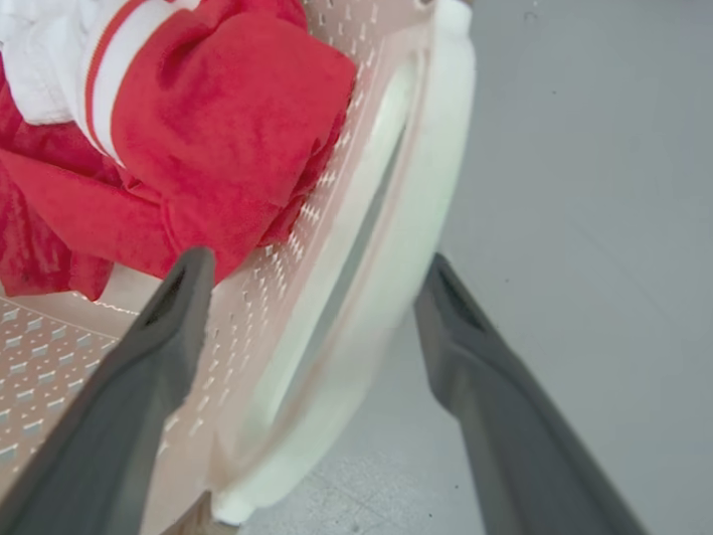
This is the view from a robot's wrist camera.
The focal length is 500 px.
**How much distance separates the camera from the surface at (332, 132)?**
182 mm

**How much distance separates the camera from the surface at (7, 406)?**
173 mm

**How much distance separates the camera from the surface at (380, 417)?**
280 mm

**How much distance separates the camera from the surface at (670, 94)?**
271 mm

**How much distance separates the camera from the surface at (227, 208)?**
187 mm

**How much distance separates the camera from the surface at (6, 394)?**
179 mm

